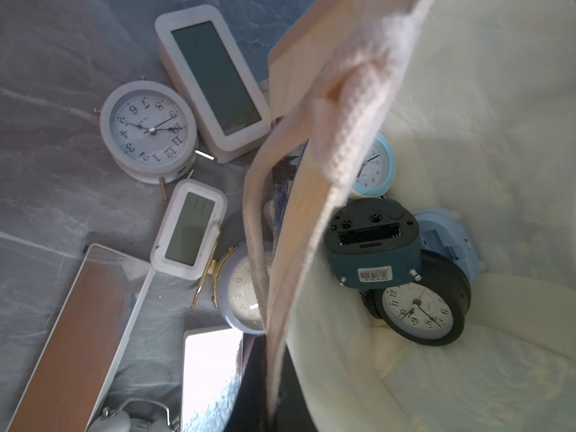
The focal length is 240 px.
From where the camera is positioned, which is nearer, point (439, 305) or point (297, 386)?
point (297, 386)

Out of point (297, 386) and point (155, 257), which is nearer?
point (297, 386)

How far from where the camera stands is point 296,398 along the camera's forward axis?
65mm

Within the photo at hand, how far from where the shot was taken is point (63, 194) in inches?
8.70

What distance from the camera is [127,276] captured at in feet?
0.769

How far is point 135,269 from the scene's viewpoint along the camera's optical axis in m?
0.237

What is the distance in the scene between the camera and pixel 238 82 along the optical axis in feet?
0.812

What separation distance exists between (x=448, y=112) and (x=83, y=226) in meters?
0.363

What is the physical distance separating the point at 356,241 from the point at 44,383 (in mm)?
307

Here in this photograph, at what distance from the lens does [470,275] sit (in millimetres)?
239

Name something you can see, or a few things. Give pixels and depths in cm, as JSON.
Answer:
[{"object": "dark teal clock", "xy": [373, 247], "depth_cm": 21.8}, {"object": "black clock", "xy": [419, 311], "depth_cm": 23.4}, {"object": "small digital clock", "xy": [188, 228], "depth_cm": 23.3}, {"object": "large digital clock", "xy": [213, 82], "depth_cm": 23.7}]

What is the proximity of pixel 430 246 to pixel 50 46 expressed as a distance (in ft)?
1.402

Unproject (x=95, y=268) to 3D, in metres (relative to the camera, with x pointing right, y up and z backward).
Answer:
(-0.189, -0.048, -0.225)

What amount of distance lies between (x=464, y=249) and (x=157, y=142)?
0.998 feet

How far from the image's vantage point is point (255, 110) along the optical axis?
25.1 centimetres

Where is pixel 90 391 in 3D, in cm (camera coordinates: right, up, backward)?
(-18.6, -15.4, -21.6)

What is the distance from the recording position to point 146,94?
0.215 metres
